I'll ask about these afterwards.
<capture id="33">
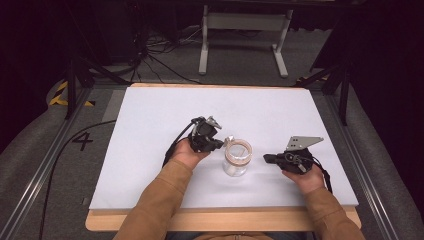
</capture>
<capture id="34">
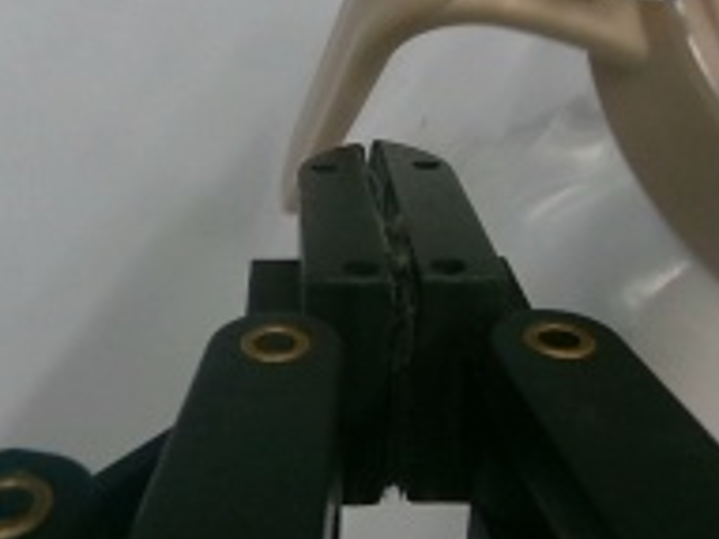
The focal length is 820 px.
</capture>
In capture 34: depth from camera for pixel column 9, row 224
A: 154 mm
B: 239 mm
A: 154 mm
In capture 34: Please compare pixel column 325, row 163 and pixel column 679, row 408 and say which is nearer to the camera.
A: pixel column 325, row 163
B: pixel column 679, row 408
B: pixel column 679, row 408
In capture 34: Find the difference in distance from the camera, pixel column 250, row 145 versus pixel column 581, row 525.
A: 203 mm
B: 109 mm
B: 109 mm
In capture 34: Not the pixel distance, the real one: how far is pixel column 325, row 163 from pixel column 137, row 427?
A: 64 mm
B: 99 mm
A: 64 mm
